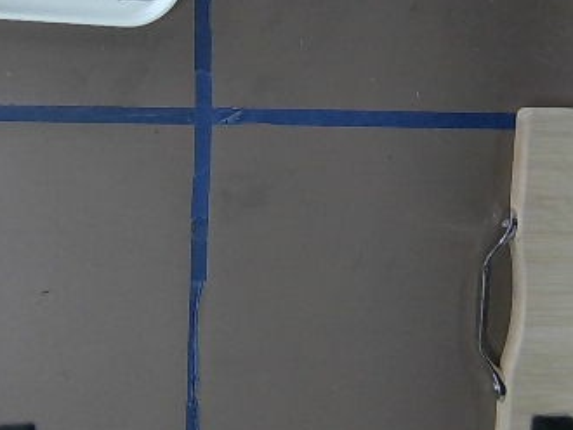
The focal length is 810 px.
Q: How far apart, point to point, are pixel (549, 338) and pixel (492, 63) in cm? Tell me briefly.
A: 17.0 centimeters or so.
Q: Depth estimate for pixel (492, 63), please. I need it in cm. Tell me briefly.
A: About 48.9 centimeters from the camera.
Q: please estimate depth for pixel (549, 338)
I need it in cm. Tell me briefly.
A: Roughly 51.0 centimeters from the viewpoint.
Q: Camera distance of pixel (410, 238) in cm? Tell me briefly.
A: About 50.5 centimeters from the camera.
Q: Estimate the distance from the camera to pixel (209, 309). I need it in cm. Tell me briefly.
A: 50.1 centimeters.
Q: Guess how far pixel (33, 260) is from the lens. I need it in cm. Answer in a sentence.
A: Pixel (33, 260) sits about 48.3 centimeters away.
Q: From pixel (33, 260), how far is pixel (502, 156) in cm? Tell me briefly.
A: Straight line: 29.1 centimeters.
